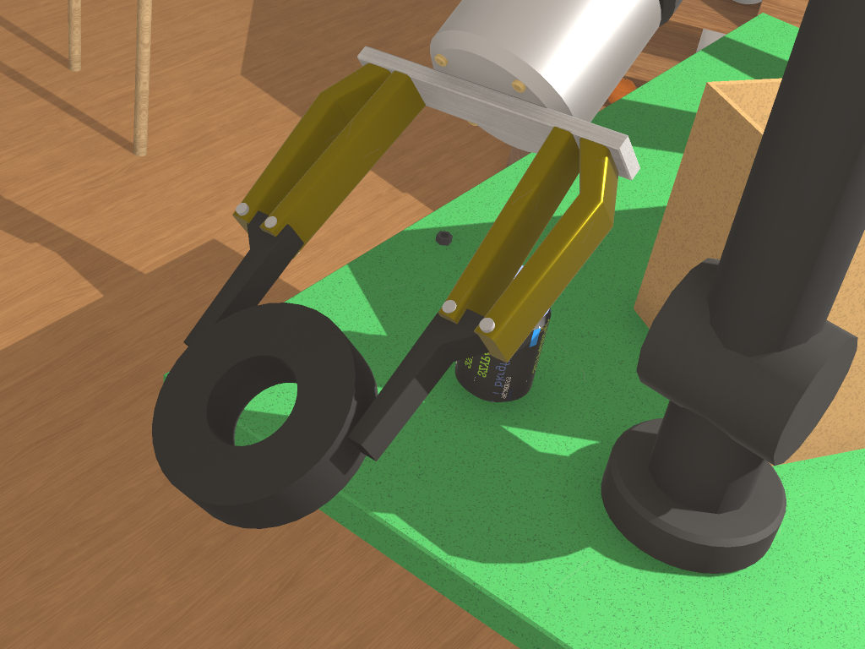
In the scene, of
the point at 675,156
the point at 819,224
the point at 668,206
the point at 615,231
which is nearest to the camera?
the point at 819,224

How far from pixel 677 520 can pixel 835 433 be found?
19.3 centimetres

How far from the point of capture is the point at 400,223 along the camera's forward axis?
8.893 feet

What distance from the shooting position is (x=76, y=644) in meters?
1.775

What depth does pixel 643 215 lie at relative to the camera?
125.9cm

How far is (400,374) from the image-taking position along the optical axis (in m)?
0.402

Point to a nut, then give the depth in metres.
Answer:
(443, 238), 1.160 metres

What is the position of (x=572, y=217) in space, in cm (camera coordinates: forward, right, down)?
(40.6, 4.3, -3.3)

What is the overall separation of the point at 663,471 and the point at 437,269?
0.317 metres

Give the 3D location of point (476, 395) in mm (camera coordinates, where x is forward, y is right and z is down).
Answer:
(999, 34, 54)

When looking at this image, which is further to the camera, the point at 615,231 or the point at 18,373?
the point at 18,373

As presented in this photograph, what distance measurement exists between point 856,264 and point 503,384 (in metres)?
0.268

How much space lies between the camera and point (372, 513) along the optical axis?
0.896m

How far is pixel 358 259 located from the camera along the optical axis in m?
1.127

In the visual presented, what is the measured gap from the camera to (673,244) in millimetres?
1068

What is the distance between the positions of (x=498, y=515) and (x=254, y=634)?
1014 millimetres

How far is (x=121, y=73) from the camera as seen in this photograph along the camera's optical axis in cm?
300.8

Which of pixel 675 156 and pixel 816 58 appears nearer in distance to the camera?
pixel 816 58
